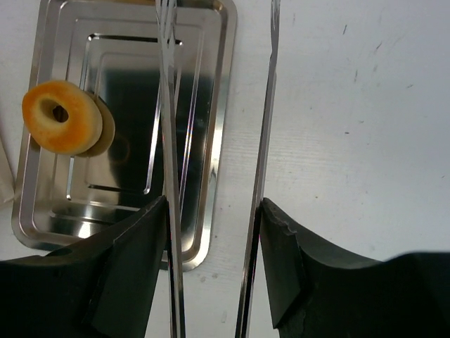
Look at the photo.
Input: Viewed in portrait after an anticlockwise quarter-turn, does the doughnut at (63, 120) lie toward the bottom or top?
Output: bottom
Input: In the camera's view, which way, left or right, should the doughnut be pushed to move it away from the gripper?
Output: left
